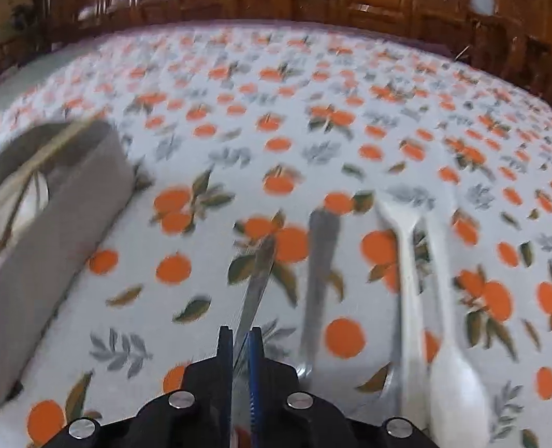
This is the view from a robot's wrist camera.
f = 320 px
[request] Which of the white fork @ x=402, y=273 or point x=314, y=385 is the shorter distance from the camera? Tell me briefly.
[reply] point x=314, y=385
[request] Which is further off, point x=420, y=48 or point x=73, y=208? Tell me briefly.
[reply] Point x=420, y=48 is farther.
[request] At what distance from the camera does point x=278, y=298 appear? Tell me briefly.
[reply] Its depth is about 6.4 inches.
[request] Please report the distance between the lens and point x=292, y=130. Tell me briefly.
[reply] Somewhere near 10.8 inches.
